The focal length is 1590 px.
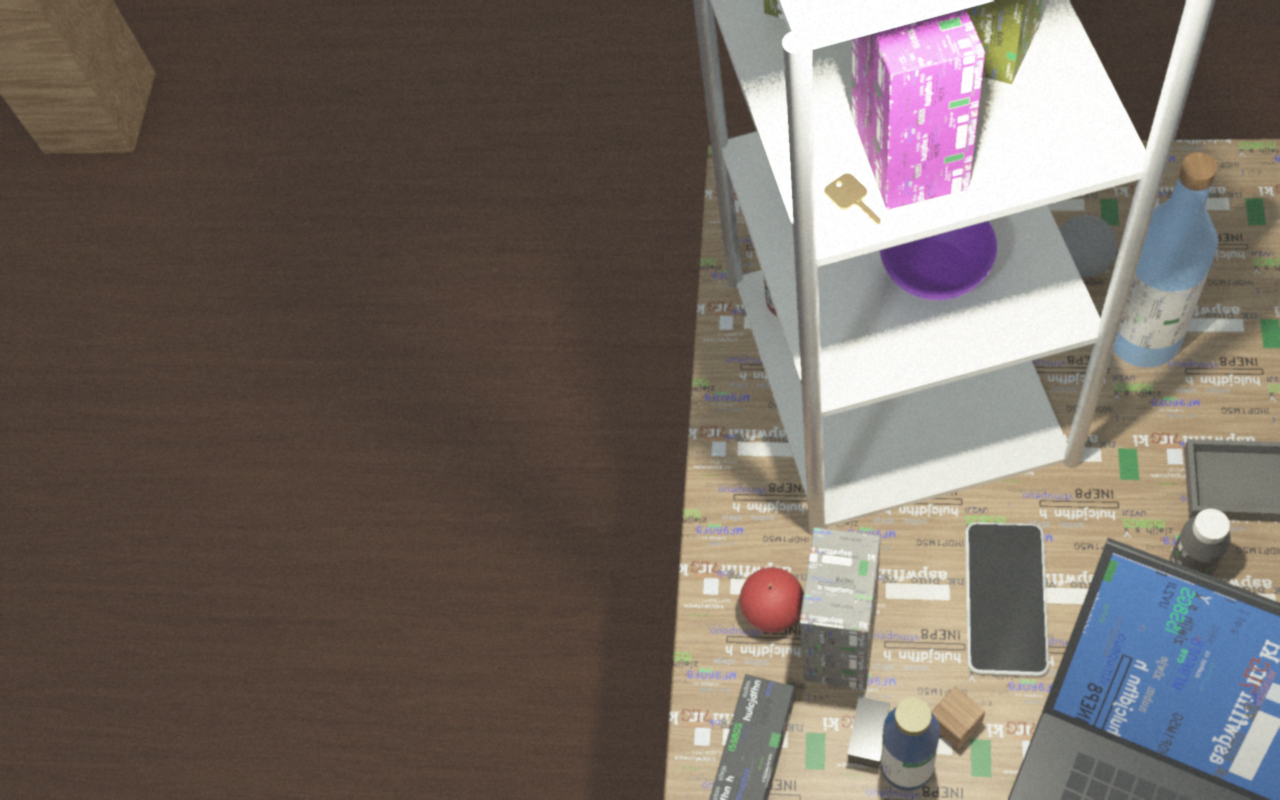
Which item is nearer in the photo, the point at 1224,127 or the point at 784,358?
the point at 784,358

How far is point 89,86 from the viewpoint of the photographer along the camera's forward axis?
2.900m

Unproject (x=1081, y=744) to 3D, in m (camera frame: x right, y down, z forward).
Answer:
(0.410, 0.320, 1.479)

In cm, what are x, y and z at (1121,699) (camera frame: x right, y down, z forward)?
(43.8, 27.2, 144.8)

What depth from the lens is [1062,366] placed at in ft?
5.509

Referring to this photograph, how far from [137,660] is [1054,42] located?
188.0 cm

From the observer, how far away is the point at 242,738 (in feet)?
8.174

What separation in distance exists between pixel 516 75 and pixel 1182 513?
1.821 meters

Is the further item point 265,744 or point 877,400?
point 265,744

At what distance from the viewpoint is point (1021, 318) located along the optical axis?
1.421 metres

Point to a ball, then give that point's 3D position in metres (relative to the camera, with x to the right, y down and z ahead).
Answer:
(1089,244), at (0.472, -0.163, 1.673)

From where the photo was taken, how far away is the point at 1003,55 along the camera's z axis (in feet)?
3.983

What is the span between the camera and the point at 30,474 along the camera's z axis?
2763 millimetres

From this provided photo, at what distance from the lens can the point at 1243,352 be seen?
1.663 metres

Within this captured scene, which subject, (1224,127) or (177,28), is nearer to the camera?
(1224,127)

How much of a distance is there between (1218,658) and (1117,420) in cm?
33.3

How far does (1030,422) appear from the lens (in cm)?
164.2

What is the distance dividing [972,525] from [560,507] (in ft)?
3.677
